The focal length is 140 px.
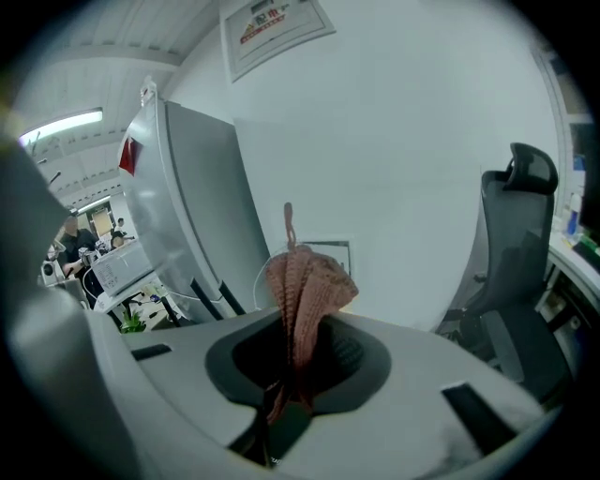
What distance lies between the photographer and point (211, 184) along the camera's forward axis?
1.771ft

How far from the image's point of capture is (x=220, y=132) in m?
0.58

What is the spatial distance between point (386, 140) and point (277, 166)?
39.4 cm

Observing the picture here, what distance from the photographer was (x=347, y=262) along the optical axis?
0.53 metres

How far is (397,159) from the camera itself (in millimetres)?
354

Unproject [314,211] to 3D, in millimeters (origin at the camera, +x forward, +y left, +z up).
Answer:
(534, -54, 100)

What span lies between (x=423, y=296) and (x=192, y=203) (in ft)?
3.36

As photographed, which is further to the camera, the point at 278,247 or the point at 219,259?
the point at 278,247

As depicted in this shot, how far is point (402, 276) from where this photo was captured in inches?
19.33

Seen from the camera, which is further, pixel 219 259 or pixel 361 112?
pixel 219 259

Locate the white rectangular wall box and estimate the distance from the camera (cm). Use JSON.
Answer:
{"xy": [340, 251], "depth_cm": 53.3}

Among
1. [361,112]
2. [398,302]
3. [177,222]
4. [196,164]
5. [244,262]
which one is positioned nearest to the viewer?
[361,112]

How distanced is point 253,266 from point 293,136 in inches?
27.40

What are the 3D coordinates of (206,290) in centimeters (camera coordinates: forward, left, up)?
(49.9, 38.4, -21.6)

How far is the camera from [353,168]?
1.371 feet

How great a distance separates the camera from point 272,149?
0.49 meters

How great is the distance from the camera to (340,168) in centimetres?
43.4

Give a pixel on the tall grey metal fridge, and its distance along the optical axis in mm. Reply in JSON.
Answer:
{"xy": [182, 216], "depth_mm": 401}

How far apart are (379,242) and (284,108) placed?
1.973ft
